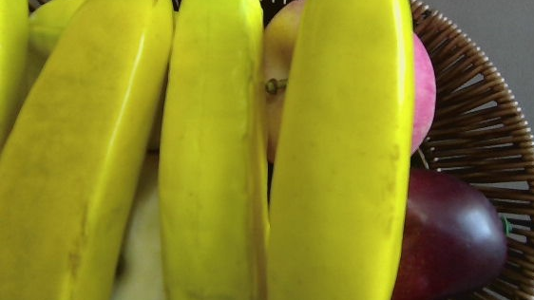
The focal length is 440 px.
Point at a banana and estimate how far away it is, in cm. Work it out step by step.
Location: (338, 191)
Edge pixels: (282, 126), (410, 137)
Size in pixels = sqrt((410 - 282)^2 + (137 - 126)^2) = 128 px
True size ≈ 3.6 cm
Depth = focal length * true size / size in pixels = 440 * 3.6 / 128 = 12.4 cm
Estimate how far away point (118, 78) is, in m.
0.14
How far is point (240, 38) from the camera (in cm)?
15.2
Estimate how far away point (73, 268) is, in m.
0.13
